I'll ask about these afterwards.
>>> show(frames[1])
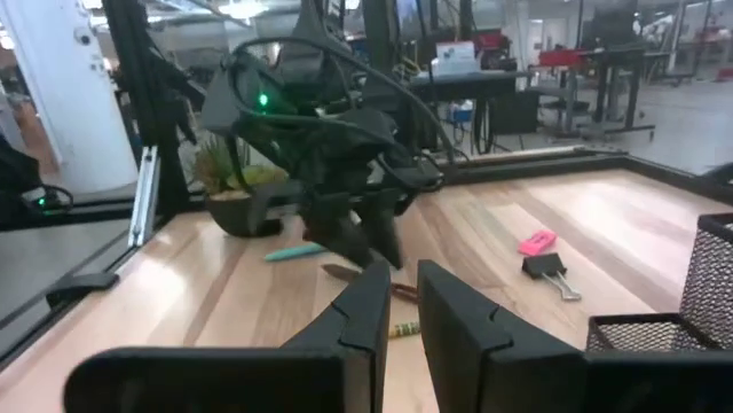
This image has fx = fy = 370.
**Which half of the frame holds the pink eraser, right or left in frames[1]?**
Right.

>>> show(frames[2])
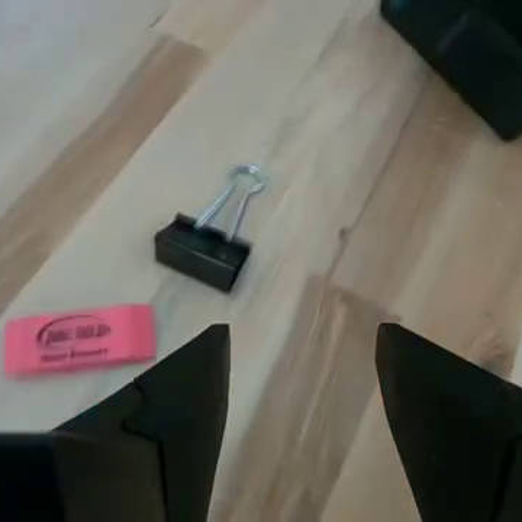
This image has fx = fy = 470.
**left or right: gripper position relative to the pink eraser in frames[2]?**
Right.

